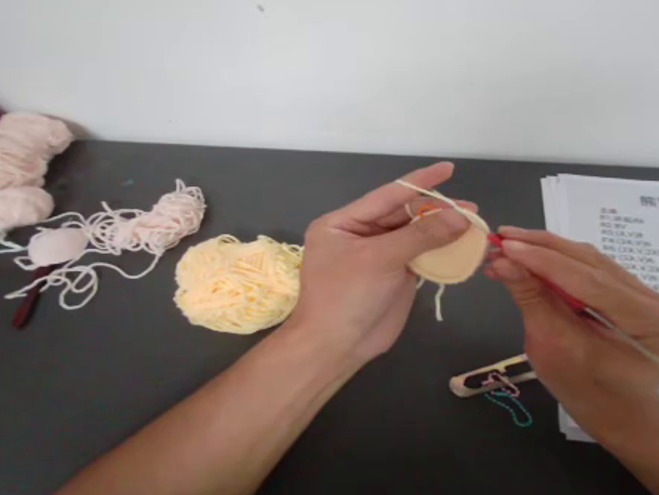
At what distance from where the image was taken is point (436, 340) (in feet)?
1.225

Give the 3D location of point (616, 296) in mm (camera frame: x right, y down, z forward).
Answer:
(129, 30, 192)

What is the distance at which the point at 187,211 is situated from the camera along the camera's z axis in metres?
0.429

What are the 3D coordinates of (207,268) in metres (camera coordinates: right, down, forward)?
(-0.089, 0.019, 0.361)

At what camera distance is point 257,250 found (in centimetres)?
38.1

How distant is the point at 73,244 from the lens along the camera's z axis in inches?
17.79

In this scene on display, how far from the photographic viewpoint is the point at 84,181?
555 mm

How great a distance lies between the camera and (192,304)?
354 millimetres

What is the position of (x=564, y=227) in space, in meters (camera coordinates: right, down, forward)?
(0.219, -0.025, 0.397)

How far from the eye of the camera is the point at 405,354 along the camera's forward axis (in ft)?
1.249

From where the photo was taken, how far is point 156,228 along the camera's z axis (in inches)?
16.53

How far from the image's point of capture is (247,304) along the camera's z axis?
344mm
